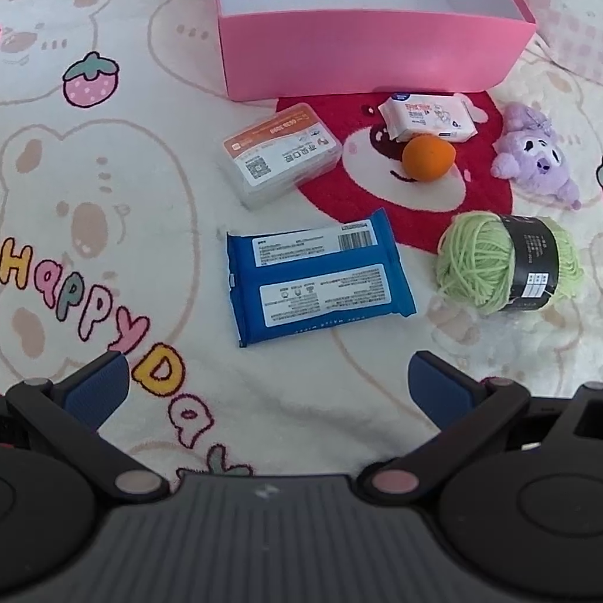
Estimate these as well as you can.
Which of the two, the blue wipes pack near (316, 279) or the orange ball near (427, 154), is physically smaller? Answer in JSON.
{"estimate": "orange ball"}
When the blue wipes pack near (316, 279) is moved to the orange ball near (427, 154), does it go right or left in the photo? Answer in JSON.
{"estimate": "right"}
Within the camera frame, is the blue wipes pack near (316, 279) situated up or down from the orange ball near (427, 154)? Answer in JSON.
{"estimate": "down"}
